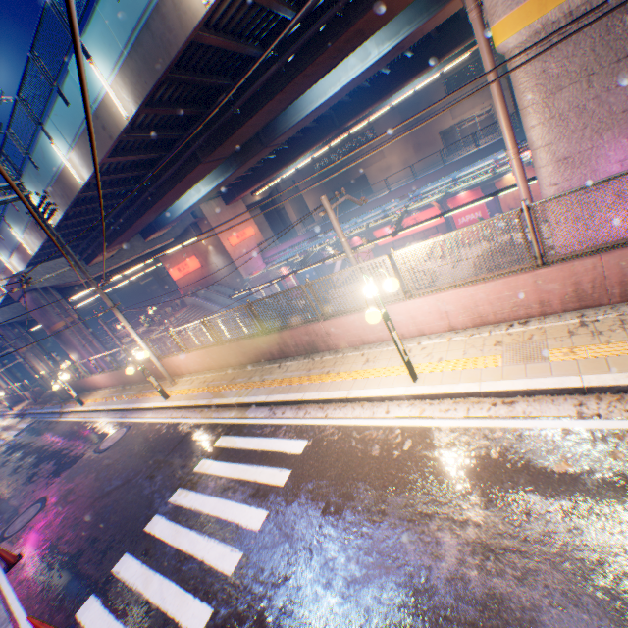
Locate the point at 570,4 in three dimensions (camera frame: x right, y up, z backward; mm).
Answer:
(4105, 4953, -5023)

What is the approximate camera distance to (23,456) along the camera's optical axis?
16.8m

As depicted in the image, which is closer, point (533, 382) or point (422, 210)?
point (533, 382)

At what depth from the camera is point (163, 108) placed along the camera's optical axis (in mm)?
11641

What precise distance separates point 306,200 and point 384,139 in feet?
53.2

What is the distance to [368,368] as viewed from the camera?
7.62 m

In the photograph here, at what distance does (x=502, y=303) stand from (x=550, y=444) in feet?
9.68

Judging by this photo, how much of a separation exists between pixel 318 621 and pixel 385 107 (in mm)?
34979

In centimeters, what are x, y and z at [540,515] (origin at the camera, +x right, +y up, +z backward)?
(262, -234, -364)

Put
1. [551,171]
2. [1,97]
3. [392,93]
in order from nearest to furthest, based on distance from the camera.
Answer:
[551,171]
[1,97]
[392,93]

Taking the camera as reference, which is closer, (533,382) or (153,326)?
(533,382)

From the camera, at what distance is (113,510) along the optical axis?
26.5 ft

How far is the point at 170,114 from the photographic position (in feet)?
39.4

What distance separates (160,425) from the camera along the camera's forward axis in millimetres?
11398

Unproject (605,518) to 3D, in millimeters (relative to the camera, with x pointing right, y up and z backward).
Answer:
(3105, -2176, -3340)

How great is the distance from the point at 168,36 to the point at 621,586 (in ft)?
45.6

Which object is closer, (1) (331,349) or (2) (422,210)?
(1) (331,349)

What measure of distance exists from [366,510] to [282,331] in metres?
6.01

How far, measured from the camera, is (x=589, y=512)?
3.45m

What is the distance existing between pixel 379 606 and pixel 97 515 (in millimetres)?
8120

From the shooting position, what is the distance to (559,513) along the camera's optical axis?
3566mm

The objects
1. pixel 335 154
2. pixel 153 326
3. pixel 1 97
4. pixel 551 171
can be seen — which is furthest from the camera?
pixel 335 154

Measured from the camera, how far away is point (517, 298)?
619 cm
